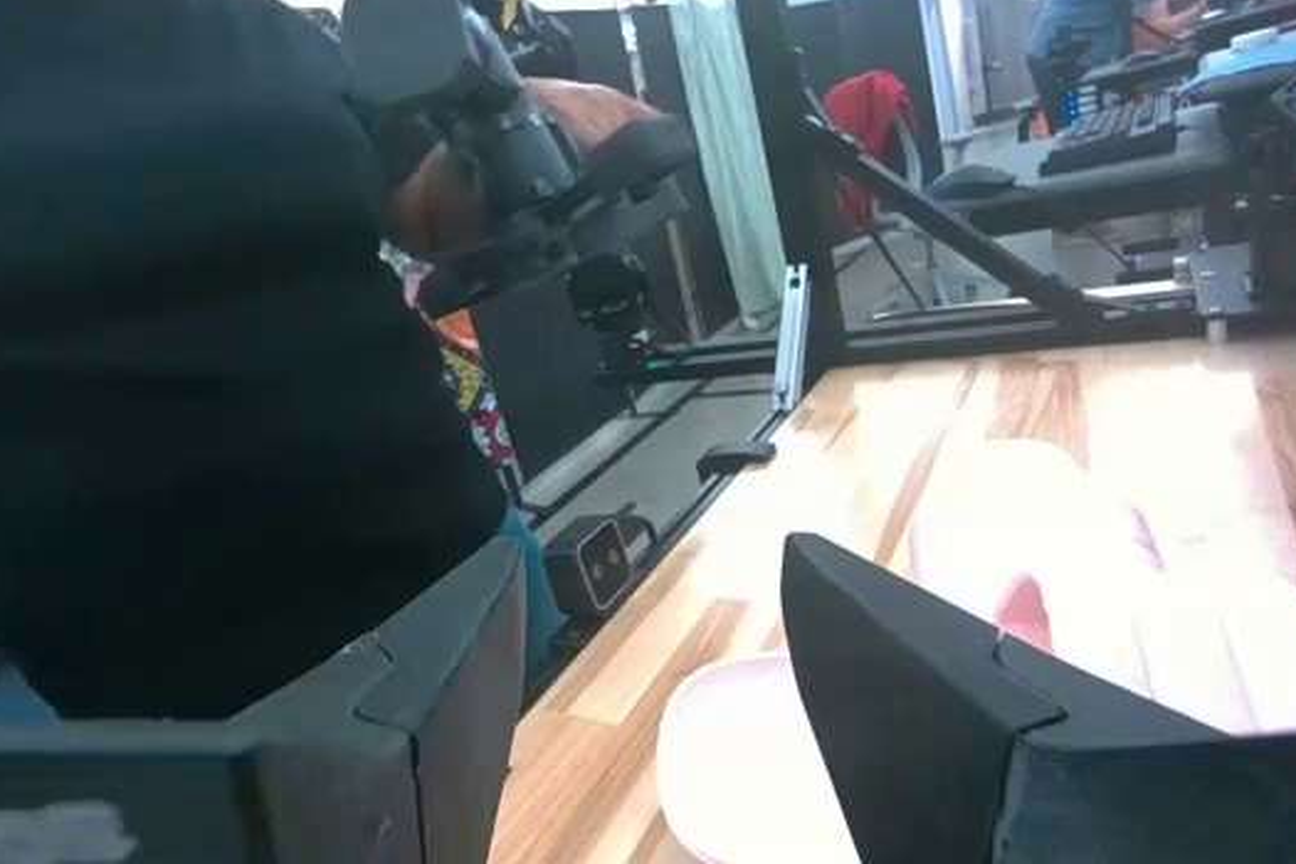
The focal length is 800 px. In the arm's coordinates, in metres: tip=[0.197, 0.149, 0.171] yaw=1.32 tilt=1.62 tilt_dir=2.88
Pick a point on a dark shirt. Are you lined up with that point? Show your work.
Dark shirt: at (109, 322)
Where the gripper would land if lowered vertically: below the image
Error right in the image ≈ -0.225 m
Error up in the image ≈ 0.265 m
Image right, in the arm's axes = (cos(yaw), sin(yaw)) = (cos(1.32), sin(1.32)) = (0.248, 0.969)
Image up, in the arm's axes = (-sin(yaw), cos(yaw)) = (-0.969, 0.248)
Move = error right × image right + error up × image up = -0.225 × (0.248, 0.969) + 0.265 × (-0.969, 0.248) = (-0.313, -0.152) m
Target = tip + move = (0.197, 0.149) + (-0.313, -0.152) = (-0.116, -0.003) m
Distance to move = √((-0.313)² + (-0.152)²) = 0.348 m
Lined up (within 0.02 m)? 0.348 ≥ 0.02, so no
